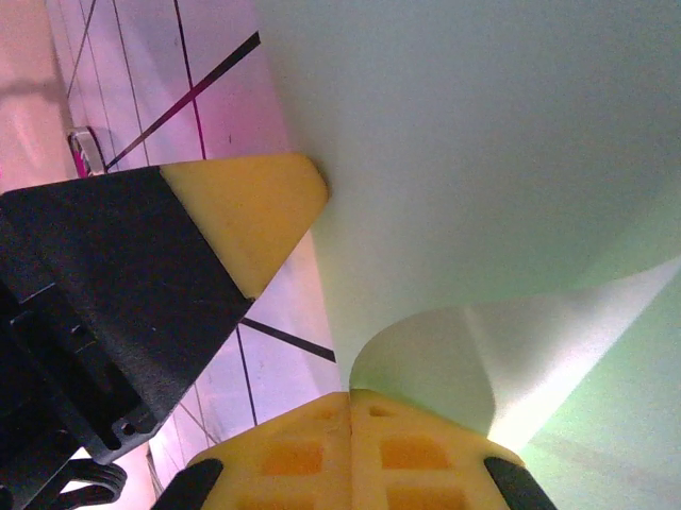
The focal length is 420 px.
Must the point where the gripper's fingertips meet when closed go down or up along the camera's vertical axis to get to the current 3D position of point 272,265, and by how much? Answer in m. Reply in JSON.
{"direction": "up", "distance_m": 0.033}

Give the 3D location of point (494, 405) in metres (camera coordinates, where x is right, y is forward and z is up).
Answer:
(0.032, 0.086, -0.030)

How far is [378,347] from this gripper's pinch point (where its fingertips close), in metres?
0.024

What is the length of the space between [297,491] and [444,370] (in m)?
0.049

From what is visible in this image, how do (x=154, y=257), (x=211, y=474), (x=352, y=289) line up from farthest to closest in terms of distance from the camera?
1. (x=352, y=289)
2. (x=154, y=257)
3. (x=211, y=474)

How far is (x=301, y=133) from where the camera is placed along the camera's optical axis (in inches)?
4.74

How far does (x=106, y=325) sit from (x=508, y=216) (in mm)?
83

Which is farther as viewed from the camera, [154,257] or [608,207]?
[154,257]

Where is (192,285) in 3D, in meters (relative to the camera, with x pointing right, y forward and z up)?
(-0.032, 0.090, -0.006)

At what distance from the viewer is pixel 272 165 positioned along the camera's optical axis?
10.3 centimetres

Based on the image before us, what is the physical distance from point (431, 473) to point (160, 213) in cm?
7.0

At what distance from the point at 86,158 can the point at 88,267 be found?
0.361 meters

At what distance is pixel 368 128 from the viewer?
0.098m

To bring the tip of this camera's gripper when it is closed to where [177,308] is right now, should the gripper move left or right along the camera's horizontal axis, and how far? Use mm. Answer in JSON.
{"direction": "left", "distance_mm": 37}

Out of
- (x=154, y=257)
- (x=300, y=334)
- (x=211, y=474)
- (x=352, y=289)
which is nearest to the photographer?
(x=211, y=474)

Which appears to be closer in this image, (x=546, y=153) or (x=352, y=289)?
(x=546, y=153)

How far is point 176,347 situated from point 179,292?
0.012 metres

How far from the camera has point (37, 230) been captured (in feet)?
0.272

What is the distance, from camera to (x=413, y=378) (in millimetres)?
105

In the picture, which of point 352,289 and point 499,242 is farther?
point 352,289

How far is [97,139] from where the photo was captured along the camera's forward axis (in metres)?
0.390

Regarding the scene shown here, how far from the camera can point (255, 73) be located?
5.25 inches

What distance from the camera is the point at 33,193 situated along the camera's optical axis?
0.083 m

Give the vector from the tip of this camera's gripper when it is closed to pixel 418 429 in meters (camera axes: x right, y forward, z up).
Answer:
(0.011, -0.022, 0.005)

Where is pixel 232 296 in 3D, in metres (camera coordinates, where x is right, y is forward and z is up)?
(-0.023, 0.092, -0.008)

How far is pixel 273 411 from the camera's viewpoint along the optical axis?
182mm

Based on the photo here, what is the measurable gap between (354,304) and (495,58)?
7.0cm
